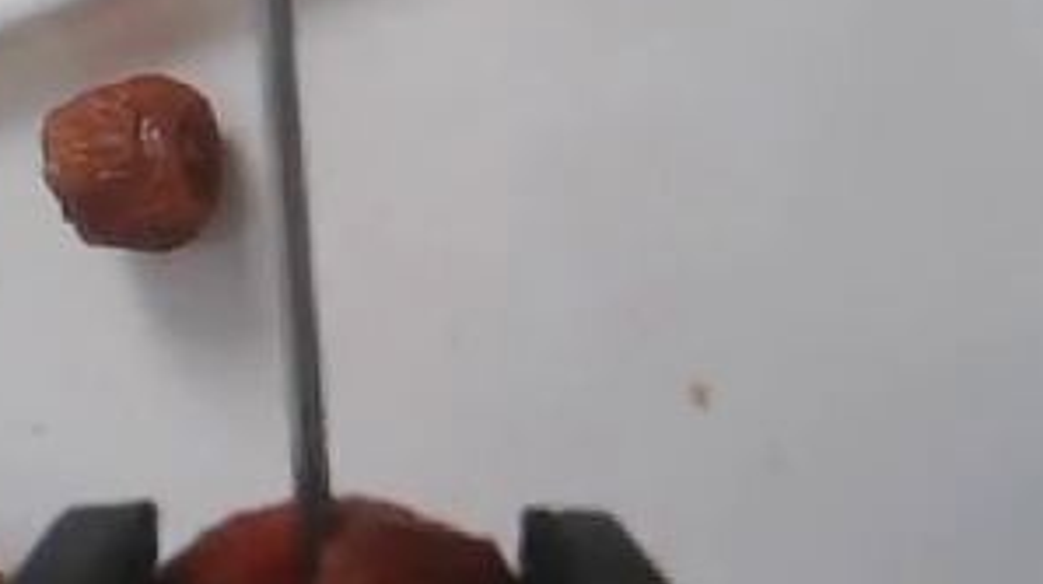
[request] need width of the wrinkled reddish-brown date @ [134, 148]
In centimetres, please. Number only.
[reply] 2.5
